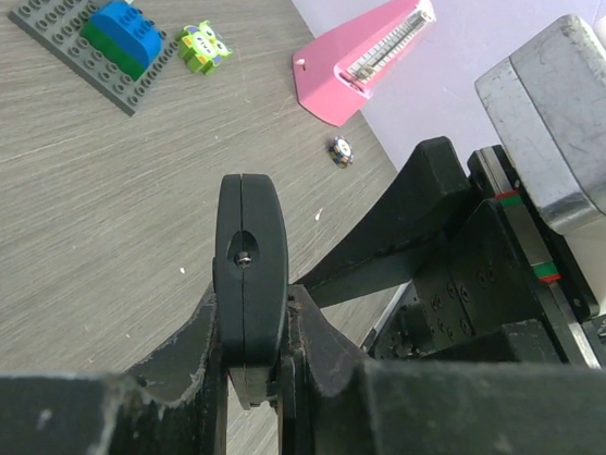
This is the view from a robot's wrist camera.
Of the two, the spot at x=512, y=223 and the spot at x=344, y=277, the farther is the spot at x=344, y=277.
From the viewpoint of this photo, the spot at x=271, y=366 is 9.5 cm away.
As for the spot at x=148, y=211 and the spot at x=52, y=267, the farther away is the spot at x=148, y=211.
Looking at the spot at x=116, y=274 and the spot at x=251, y=297, the camera sits closer to the spot at x=251, y=297.
